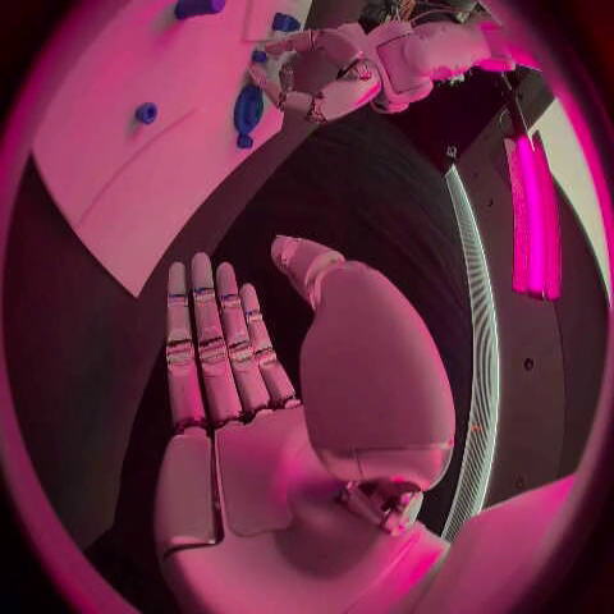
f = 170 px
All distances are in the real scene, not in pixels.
What's the spatial distance between the point at (x=234, y=137) and the point at (x=151, y=360)?
approximately 12.6 inches
If I'm looking through this camera, how far away is the point at (x=212, y=239)?
approximately 11.6 inches
Distance from camera: which is greater, the point at (x=242, y=134) or the point at (x=204, y=152)?
the point at (x=242, y=134)
Tell me the distance between the camera and the point at (x=175, y=164).
approximately 5.1 inches
State how much farther from the camera the point at (x=151, y=360) is than the point at (x=228, y=127).
approximately 2.0 inches
Find the depth of the point at (x=234, y=137).
approximately 7.7 inches
